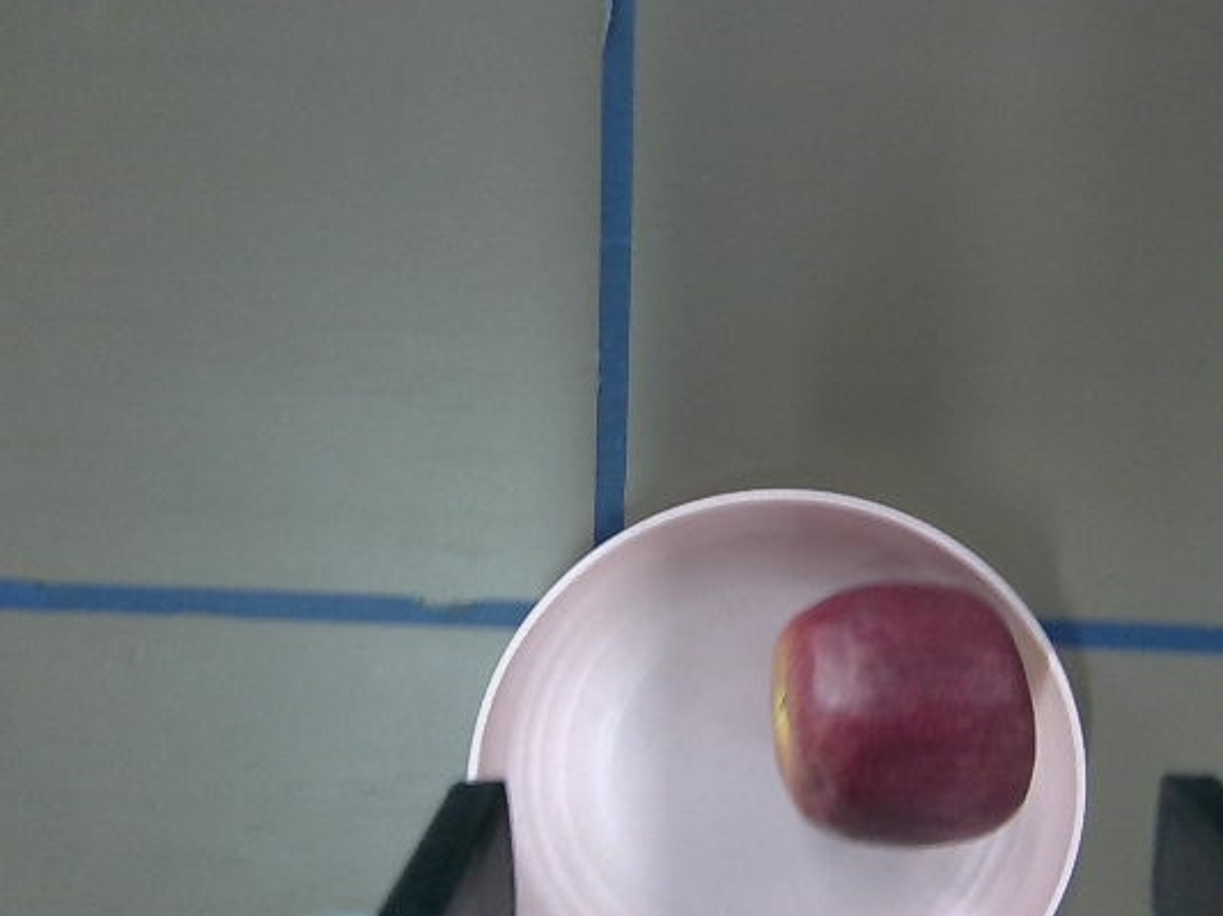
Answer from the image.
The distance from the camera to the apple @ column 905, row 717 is 28.4 centimetres.
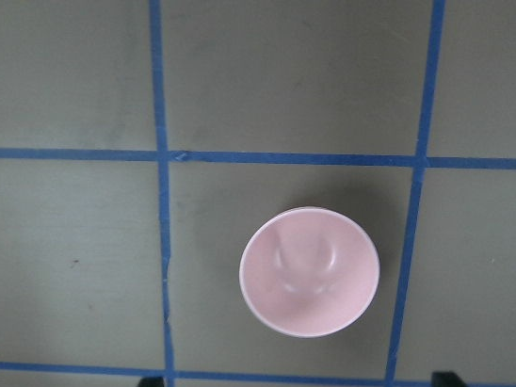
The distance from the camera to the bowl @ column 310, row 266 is 42.7 centimetres.
